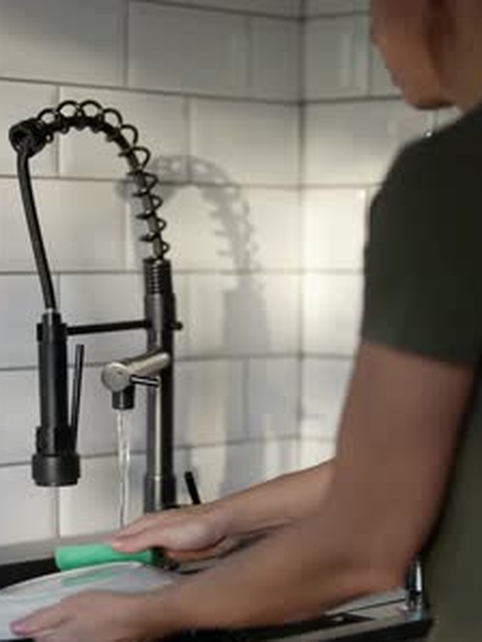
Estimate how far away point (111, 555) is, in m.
1.65
